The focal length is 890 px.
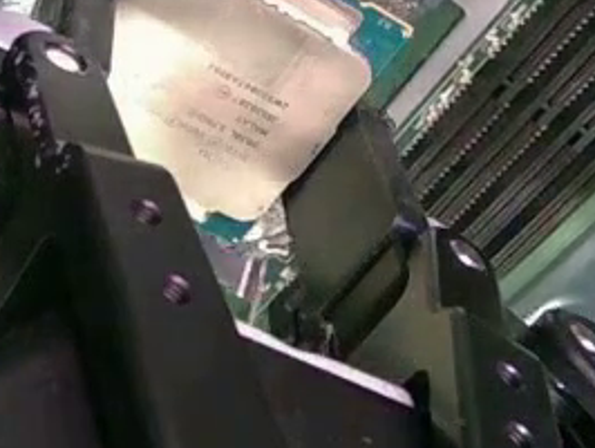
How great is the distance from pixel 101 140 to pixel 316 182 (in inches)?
2.44

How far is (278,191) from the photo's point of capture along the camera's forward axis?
0.526ft

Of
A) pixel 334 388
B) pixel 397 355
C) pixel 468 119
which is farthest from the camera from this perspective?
pixel 468 119

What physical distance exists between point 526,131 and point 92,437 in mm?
139

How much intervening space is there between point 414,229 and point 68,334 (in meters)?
0.067

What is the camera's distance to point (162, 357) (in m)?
0.073

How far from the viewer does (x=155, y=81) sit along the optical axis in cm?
14.3

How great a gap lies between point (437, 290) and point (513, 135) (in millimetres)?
82

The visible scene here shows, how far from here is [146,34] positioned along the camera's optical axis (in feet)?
0.453

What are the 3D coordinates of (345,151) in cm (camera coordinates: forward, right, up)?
(15.2, 0.8, 1.2)

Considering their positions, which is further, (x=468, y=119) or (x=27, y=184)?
(x=468, y=119)

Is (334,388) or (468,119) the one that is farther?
(468,119)

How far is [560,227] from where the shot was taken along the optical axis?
0.207 m

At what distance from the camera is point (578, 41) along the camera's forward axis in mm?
179

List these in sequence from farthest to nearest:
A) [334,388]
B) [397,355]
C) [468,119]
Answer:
[468,119] → [397,355] → [334,388]

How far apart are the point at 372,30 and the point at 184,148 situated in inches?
1.48

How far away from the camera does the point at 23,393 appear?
72 mm

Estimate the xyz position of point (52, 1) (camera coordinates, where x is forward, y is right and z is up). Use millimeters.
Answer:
(161, -46, 42)

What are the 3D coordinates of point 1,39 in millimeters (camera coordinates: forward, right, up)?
(118, -41, 26)

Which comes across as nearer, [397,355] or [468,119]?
[397,355]

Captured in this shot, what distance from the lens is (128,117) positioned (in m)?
0.147

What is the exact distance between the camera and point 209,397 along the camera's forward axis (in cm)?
7.2
